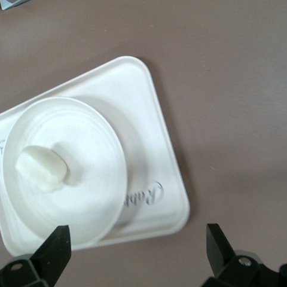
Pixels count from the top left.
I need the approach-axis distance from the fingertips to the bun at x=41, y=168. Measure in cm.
12.3 cm
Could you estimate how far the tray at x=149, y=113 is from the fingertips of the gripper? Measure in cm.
15.1 cm
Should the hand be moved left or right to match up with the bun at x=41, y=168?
left
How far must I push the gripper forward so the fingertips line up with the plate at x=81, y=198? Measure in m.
0.150 m
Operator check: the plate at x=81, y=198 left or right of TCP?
left
